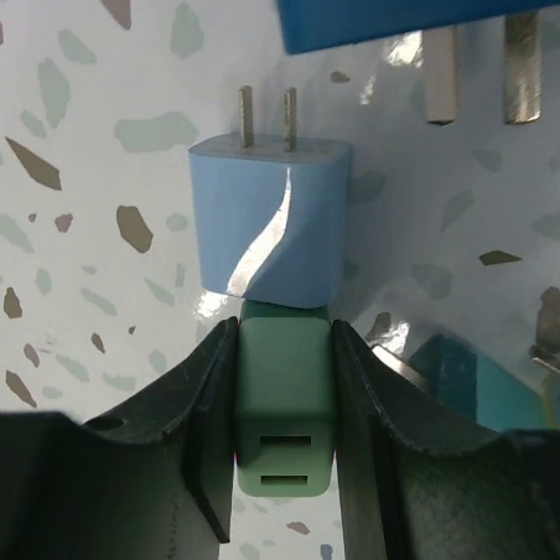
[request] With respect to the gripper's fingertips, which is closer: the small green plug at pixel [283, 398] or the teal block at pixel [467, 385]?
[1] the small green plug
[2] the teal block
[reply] 1
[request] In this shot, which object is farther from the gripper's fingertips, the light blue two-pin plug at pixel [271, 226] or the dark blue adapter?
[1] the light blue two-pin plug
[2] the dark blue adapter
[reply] 2
